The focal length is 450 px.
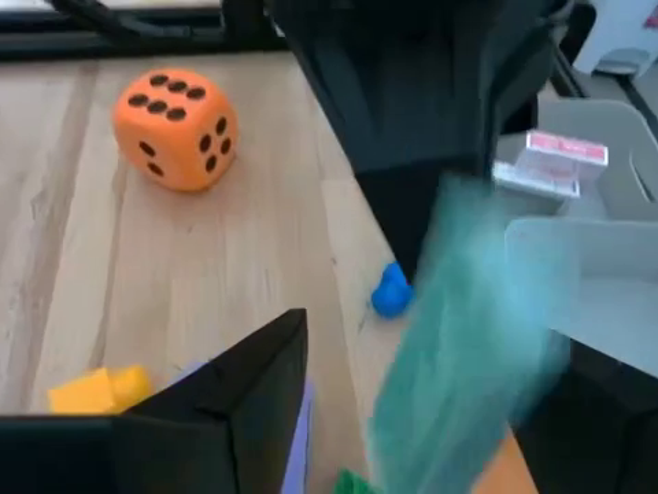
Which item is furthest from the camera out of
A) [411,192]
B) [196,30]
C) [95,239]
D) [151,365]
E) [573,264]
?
[196,30]

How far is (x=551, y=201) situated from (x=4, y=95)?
56.8 cm

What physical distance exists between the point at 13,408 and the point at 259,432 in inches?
13.48

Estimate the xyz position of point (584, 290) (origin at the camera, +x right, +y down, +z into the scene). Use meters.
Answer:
(0.228, 0.039, 0.379)

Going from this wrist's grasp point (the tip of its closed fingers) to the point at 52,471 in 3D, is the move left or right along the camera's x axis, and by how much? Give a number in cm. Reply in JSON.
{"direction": "left", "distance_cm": 3.9}

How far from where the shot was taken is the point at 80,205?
41.9 centimetres

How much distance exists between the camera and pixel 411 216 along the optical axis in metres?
0.10

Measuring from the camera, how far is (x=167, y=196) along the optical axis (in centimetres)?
42.5

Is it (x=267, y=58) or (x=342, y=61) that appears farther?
(x=267, y=58)

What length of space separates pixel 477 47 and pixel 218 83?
1.558ft

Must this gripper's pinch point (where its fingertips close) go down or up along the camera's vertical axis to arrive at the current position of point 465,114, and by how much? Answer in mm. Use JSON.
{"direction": "up", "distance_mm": 47}

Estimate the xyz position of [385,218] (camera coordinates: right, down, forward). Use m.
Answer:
(0.013, -0.006, 0.102)

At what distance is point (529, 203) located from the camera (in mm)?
368

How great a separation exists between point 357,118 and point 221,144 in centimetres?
33.6

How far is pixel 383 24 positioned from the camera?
0.10 m

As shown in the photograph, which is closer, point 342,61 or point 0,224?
point 342,61

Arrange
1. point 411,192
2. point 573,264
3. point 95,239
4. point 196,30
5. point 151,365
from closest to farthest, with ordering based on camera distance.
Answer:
point 411,192, point 151,365, point 573,264, point 95,239, point 196,30

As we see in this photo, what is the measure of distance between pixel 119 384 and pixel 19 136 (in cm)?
30.9

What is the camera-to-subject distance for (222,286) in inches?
14.85

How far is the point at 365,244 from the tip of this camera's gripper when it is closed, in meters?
0.29

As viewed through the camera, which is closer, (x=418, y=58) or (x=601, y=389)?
(x=601, y=389)

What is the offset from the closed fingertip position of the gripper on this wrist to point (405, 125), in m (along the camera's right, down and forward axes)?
(0.001, -0.046, -0.010)

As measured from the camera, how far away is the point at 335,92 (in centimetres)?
10.2

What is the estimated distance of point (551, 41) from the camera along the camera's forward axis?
4.49 inches

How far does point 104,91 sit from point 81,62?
63mm

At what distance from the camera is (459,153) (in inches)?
3.65

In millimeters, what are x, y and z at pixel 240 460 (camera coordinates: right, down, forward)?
(-12, 30, 63)
